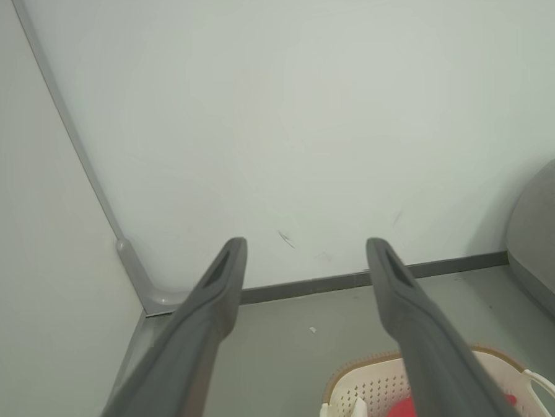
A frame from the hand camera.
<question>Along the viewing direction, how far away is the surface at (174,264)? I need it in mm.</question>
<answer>Around 716 mm.</answer>
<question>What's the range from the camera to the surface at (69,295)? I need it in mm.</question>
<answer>It's roughly 489 mm from the lens.</answer>
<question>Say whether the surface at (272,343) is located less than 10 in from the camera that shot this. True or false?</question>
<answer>False.</answer>
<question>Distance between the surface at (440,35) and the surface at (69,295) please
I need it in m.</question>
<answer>I'd say 0.737 m.</answer>
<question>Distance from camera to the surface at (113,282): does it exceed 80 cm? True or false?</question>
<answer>False.</answer>
